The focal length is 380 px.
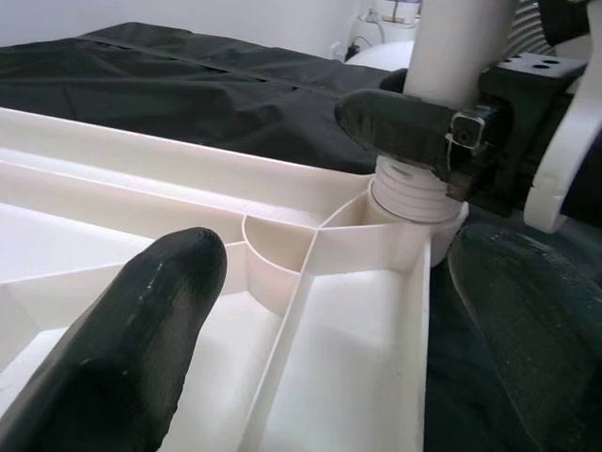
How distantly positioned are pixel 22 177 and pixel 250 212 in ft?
0.416

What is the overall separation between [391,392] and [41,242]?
0.188 metres

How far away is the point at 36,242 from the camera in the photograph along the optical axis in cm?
19.9

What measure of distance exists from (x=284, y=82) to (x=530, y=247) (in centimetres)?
36.8

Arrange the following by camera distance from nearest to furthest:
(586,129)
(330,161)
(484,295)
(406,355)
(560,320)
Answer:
(560,320) < (484,295) < (586,129) < (406,355) < (330,161)

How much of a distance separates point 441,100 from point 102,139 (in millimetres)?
201

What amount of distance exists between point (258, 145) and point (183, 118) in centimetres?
7.7

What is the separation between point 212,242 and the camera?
8.9 centimetres

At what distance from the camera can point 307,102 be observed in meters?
0.366

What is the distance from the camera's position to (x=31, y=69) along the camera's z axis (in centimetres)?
37.9

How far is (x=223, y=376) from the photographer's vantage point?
0.495ft

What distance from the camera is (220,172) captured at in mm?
234

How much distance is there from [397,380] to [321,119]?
0.246 metres

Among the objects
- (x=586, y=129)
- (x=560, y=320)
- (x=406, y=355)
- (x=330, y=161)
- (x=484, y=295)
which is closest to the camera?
(x=560, y=320)

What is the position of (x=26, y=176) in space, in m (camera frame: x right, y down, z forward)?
(-0.153, -0.027, 0.209)

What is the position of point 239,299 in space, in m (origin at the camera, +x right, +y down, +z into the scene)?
(-0.031, 0.035, 0.180)

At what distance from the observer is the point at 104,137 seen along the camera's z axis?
237 millimetres

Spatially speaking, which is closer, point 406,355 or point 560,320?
point 560,320

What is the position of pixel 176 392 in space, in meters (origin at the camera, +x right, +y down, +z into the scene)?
(-0.024, 0.031, 0.071)

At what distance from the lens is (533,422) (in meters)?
0.068

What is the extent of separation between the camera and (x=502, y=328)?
7.8cm

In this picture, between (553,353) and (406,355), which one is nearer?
(553,353)
